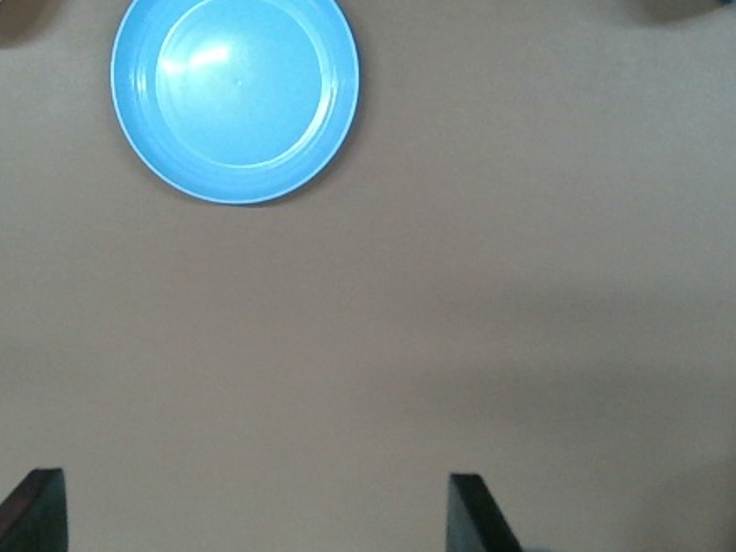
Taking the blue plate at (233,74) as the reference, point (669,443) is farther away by 9.8 cm.
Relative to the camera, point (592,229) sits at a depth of 57.1 cm.
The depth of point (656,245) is 57.8 cm.
